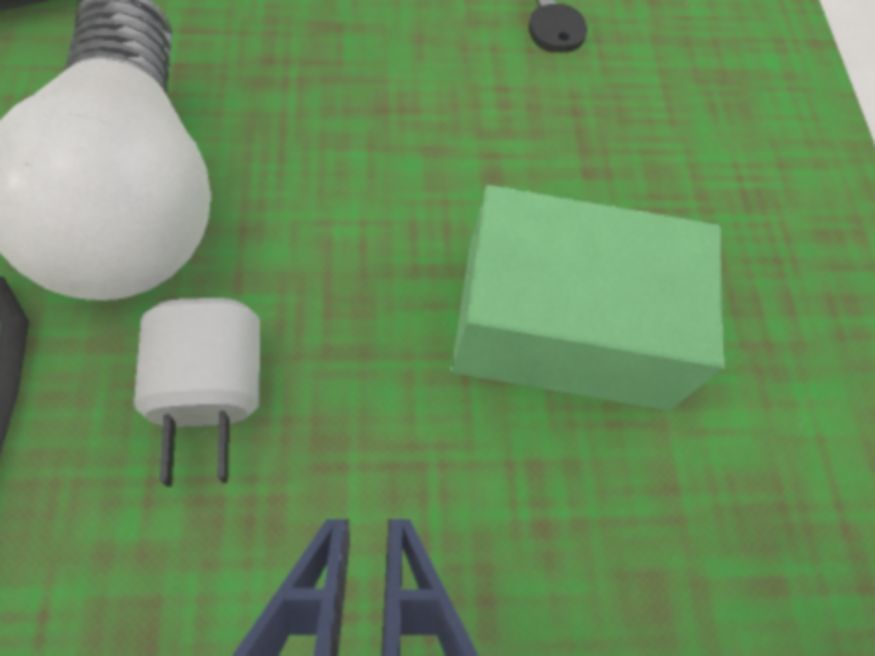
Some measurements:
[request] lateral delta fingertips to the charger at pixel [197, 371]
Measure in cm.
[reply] left 4.2cm
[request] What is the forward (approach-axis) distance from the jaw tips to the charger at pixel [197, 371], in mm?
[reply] approximately 44mm
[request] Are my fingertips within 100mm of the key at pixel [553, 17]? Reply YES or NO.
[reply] NO
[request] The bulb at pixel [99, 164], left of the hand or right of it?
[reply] left
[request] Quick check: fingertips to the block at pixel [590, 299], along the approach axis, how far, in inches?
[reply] approximately 2.1in
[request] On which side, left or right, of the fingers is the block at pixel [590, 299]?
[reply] right
